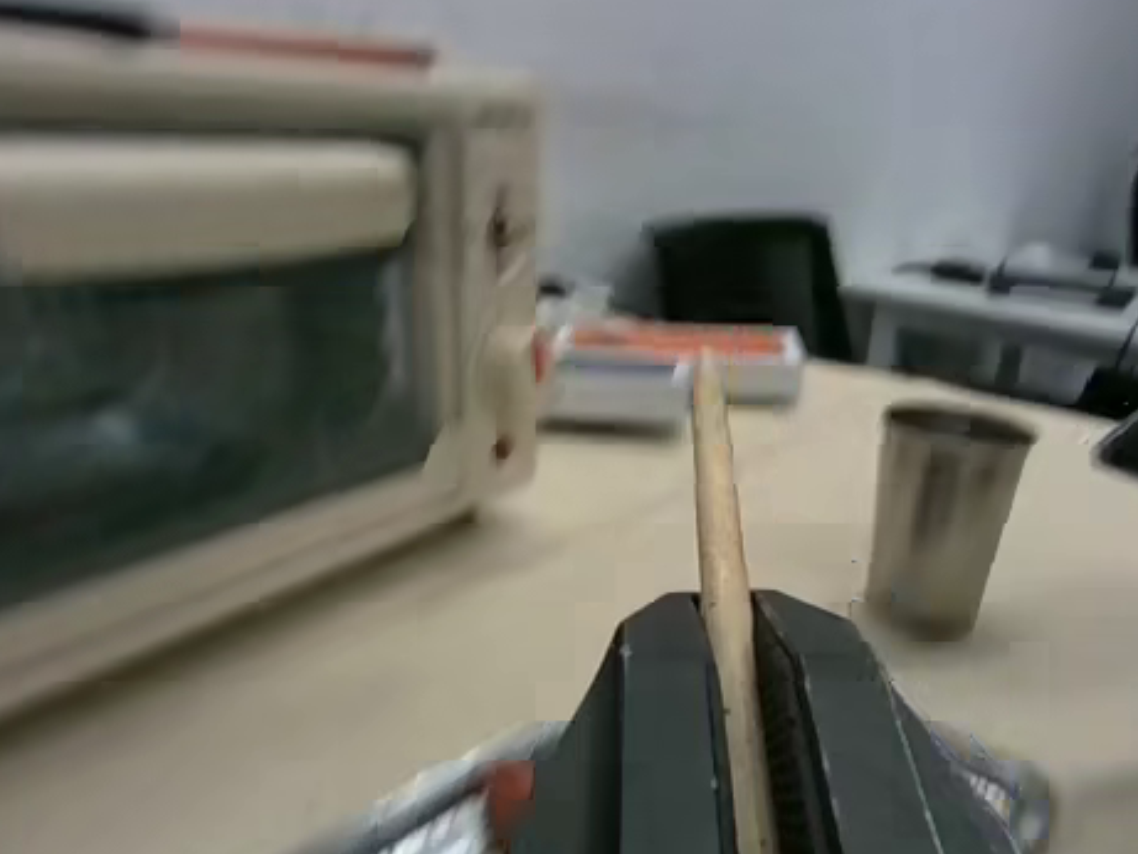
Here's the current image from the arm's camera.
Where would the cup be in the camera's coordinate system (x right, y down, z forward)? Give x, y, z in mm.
(119, -42, 377)
